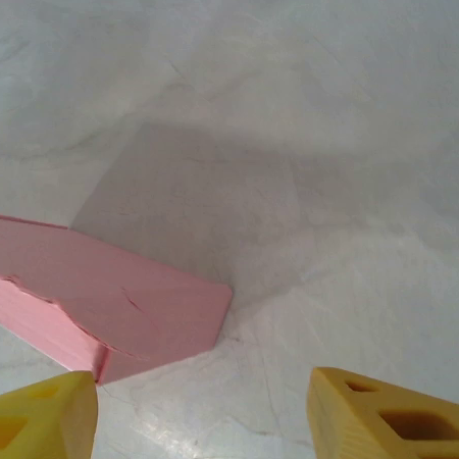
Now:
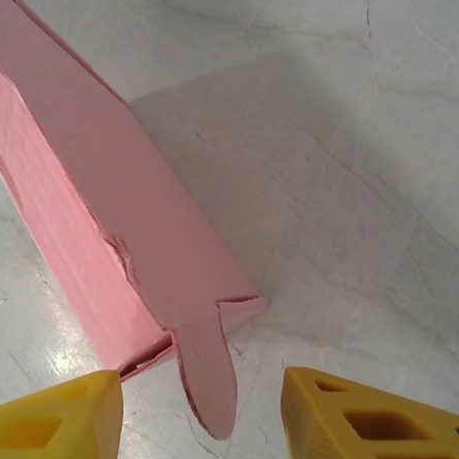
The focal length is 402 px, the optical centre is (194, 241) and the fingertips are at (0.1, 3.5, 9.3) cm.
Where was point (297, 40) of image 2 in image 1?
[144, 112]
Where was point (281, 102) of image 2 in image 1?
[158, 155]
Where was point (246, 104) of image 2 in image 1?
[138, 172]
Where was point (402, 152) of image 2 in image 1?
[249, 126]
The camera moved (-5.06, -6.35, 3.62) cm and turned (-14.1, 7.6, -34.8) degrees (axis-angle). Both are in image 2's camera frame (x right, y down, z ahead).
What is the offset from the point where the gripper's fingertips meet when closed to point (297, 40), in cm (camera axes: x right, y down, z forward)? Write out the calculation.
Same point in image 1: (144, 112)
Lens distortion: small
Without the rotation = (144, 112) rotated by (14.1, -7.6, 34.8) degrees = (209, -29)
Parallax in x = 209 − 297 = -88 px
Pixels from centre = 209 − 194 = 15 px
Depth = (focal length × move right − pixels from centre × move ahead) ÷ parallax = (402 × (-5.06) − 15 × 3.62) ÷ (-88) = (-2034.12 − 54.3) ÷ (-88) = -2088.42 ÷ (-88) = 23.7 cm
Right of the camera = (x − centre x) × depth ÷ focal length = (297 − 194) × 23.7 ÷ 402 = 6.1 cm
Down from the camera = (y − centre y) × depth ÷ focal length = (40 − 241) × 23.7 ÷ 402 = -11.8 cm
From the fingertips = (right, down, depth) − fingertips = (6.1, -11.8, 23.7) − (0.1, 3.5, 9.3) = (6.0, -15.3, 14.4) cm
Between the fingers? no
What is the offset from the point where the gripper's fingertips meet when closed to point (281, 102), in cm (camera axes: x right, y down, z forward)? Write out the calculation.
Same point in image 1: (158, 155)
Lens distortion: small
Without the rotation = (158, 155) rotated by (14.1, -7.6, 34.8) degrees = (194, 25)
Parallax in x = 194 − 281 = -87 px
Pixels from centre = 194 − 194 = 0 px
Depth = (focal length × move right − pixels from centre × move ahead) ÷ parallax = (402 × (-5.06) − 0 × 3.62) ÷ (-87) = (-2034.12 − 0) ÷ (-87) = -2034.12 ÷ (-87) = 23.4 cm
Right of the camera = (x − centre x) × depth ÷ focal length = (281 − 194) × 23.4 ÷ 402 = 5.1 cm
Down from the camera = (y − centre y) × depth ÷ focal length = (102 − 241) × 23.4 ÷ 402 = -8.1 cm
From the fingertips = (right, down, depth) − fingertips = (5.1, -8.1, 23.4) − (0.1, 3.5, 9.3) = (5.0, -11.6, 14.1) cm
Between the fingers? no
